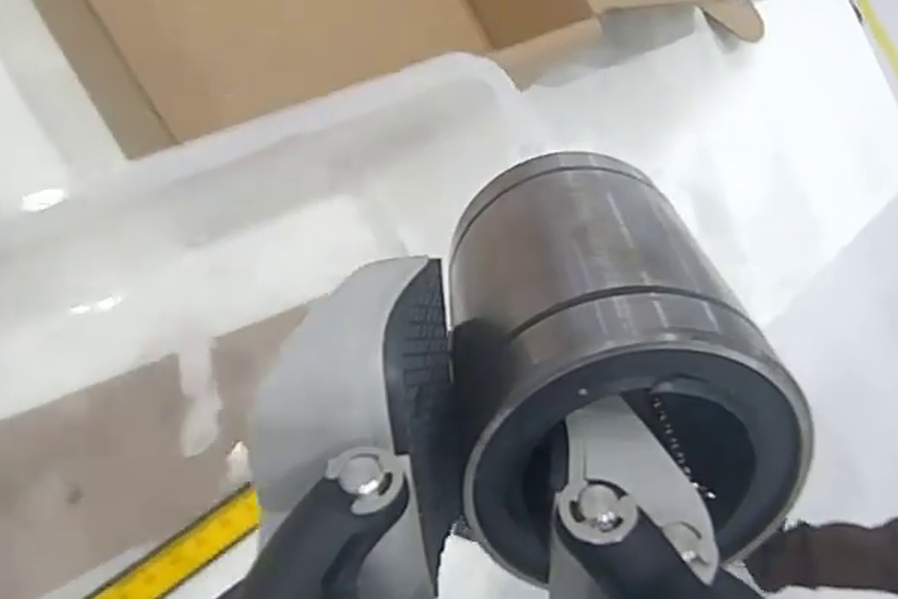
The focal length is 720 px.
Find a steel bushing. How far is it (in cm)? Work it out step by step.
Location: (587, 309)
Endpoints: (453, 383), (763, 335)
Span in pixels = √((763 − 453)² + (383 − 335)²) = 314 px
Real span ≈ 5.0 cm
Distance from the camera = focal length × real span / span in pixels = 720 × 5.0 / 314 = 11.5 cm
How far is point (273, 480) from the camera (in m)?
0.105
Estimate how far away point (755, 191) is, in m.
0.500
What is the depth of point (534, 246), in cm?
12.9
